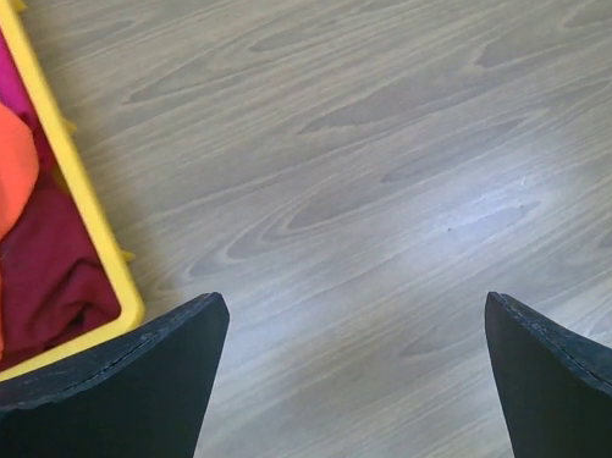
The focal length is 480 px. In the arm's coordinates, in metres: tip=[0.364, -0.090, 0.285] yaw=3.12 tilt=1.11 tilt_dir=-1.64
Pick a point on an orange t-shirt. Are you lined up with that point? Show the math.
Orange t-shirt: pixel (4, 188)
Going straight down, the gripper lands at: (338, 336)
Offset right in the image ≈ -0.241 m
Offset up in the image ≈ 0.099 m
Image right, in the arm's axes = (cos(yaw), sin(yaw)) = (cos(3.12), sin(3.12)) = (-1.000, 0.022)
Image up, in the arm's axes = (-sin(yaw), cos(yaw)) = (-0.022, -1.000)
Move = offset right · image right + offset up · image up = -0.241 · (-1.000, 0.022) + 0.099 · (-0.022, -1.000) = (0.239, -0.104) m
Target = tip + move = (0.364, -0.090) + (0.239, -0.104) = (0.603, -0.194) m
Distance to move = √(0.239² + (-0.104)²) = 0.261 m
Lined up (within 0.02 m)? 0.261 ≥ 0.02, so no
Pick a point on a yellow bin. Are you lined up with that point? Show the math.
Yellow bin: pixel (76, 188)
Going straight down, the gripper lands at: (338, 336)
Offset right in the image ≈ -0.195 m
Offset up in the image ≈ 0.103 m
Image right, in the arm's axes = (cos(yaw), sin(yaw)) = (cos(3.12), sin(3.12)) = (-1.000, 0.022)
Image up, in the arm's axes = (-sin(yaw), cos(yaw)) = (-0.022, -1.000)
Move = offset right · image right + offset up · image up = -0.195 · (-1.000, 0.022) + 0.103 · (-0.022, -1.000) = (0.193, -0.107) m
Target = tip + move = (0.364, -0.090) + (0.193, -0.107) = (0.557, -0.197) m
Distance to move = √(0.193² + (-0.107)²) = 0.221 m
Lined up (within 0.02 m)? 0.221 ≥ 0.02, so no
